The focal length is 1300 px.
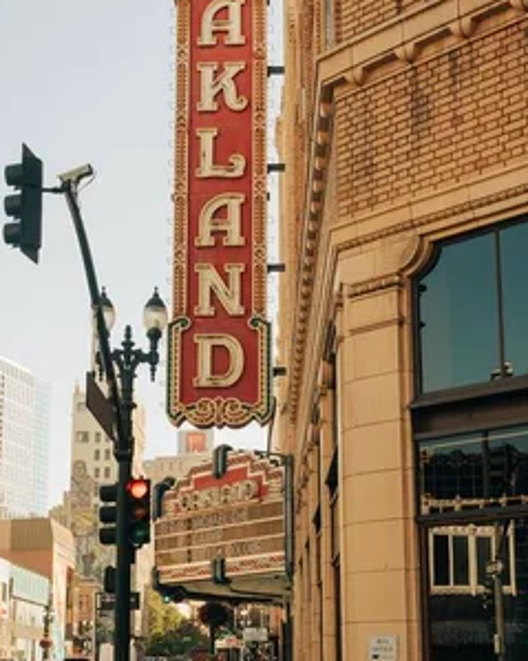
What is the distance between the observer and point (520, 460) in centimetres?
1046

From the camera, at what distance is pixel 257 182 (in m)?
19.2

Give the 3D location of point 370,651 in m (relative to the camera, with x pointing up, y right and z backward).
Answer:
(-2.70, 0.89, -11.00)

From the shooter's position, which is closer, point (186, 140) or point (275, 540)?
point (186, 140)

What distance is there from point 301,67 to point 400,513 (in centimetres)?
1462

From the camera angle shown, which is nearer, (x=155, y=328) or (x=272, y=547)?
(x=155, y=328)

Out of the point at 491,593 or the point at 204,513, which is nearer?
the point at 491,593

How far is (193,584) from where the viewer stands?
151 feet

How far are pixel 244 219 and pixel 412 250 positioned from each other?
7.88 metres

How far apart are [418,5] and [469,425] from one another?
382 cm

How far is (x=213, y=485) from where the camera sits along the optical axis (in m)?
44.8

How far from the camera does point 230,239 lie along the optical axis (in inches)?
749

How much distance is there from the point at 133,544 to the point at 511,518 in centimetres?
1095

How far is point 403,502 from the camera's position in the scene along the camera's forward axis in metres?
11.1

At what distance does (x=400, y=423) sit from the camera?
1122 centimetres

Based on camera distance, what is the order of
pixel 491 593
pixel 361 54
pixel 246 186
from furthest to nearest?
pixel 246 186, pixel 361 54, pixel 491 593

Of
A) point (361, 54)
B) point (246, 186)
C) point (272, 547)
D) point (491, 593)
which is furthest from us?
point (272, 547)

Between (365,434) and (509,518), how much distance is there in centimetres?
161

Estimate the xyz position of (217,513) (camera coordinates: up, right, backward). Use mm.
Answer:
(-6213, -1575, -43989)

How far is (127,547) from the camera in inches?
797

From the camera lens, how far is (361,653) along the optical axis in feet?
36.3

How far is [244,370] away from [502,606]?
8869 mm

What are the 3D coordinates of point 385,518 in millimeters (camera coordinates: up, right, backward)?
(-1600, 1033, -11123)
